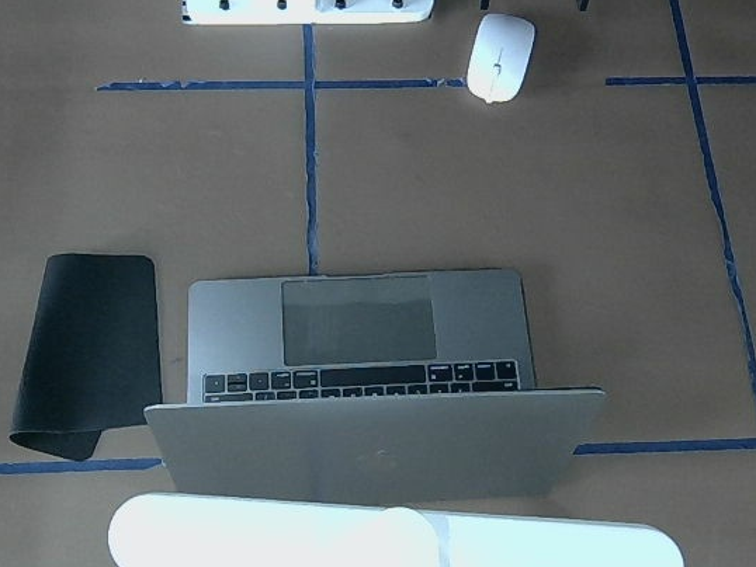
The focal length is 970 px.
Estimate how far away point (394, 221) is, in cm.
93.3
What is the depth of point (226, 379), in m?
0.849
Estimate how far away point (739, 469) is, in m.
0.848
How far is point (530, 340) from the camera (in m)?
0.883
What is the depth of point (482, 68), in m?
0.992
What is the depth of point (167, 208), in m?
0.931
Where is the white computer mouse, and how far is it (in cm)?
(503, 45), 100.1 cm
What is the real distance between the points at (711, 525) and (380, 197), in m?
0.427
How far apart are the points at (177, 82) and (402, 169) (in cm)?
25.0
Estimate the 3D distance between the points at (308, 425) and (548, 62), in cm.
55.2
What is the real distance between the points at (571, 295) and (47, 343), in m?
0.477
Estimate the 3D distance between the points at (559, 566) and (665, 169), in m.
0.615
